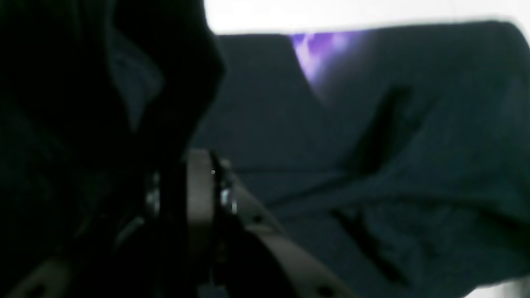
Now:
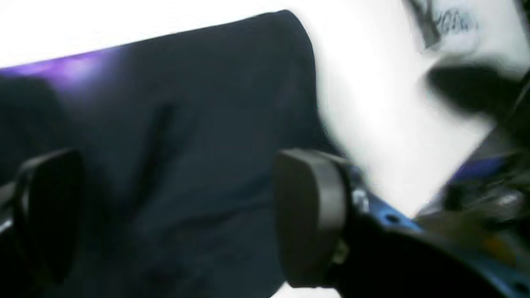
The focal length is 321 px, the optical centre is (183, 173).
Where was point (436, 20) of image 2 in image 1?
out of view
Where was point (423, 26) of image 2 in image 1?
out of view
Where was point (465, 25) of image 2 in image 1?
out of view
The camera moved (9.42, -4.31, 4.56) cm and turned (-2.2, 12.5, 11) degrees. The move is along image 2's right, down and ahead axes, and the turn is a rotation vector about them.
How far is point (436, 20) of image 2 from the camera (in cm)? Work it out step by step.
Same point in image 1: out of view, so can't triangulate
Estimated depth ≈ 47.8 cm
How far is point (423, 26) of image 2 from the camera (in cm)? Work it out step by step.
Same point in image 1: out of view, so can't triangulate
Estimated depth ≈ 47.8 cm
